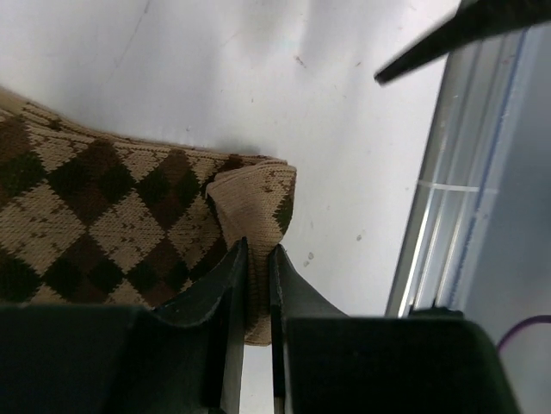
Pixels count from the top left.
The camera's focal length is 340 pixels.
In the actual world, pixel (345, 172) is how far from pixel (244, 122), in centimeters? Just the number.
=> 7.1
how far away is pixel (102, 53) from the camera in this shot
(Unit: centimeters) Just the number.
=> 12.4
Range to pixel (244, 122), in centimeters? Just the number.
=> 15.9
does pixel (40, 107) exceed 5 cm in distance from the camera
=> yes
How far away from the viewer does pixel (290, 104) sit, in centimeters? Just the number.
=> 16.9
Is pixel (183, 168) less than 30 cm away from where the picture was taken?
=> yes
